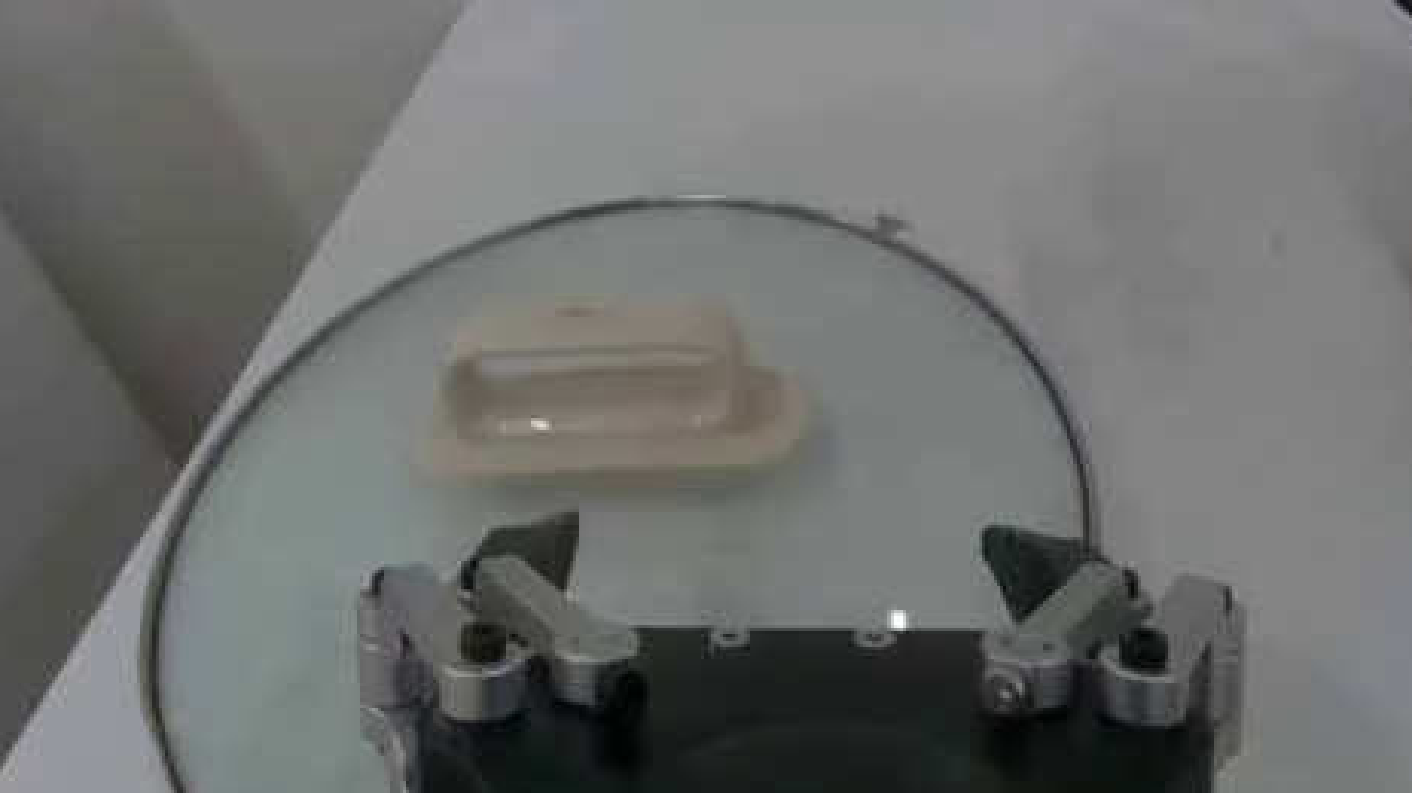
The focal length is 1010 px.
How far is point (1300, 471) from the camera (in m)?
0.29
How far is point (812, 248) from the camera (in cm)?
38.8
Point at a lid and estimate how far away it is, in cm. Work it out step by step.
Pixel: (824, 541)
Endpoints: (150, 655), (1014, 329)
Size in the image = sqrt((1014 - 150)^2 + (655 - 329)^2) = 923 px
Physical size ≈ 28.6 cm
Distance from the camera = focal length * physical size / size in the image = 1010 * 28.6 / 923 = 31.3 cm
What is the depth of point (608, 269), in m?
0.39
